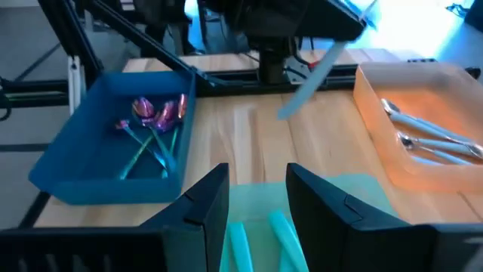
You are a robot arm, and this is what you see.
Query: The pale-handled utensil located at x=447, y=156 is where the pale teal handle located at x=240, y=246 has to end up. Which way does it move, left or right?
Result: right
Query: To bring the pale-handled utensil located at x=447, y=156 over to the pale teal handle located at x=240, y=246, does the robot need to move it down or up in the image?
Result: down
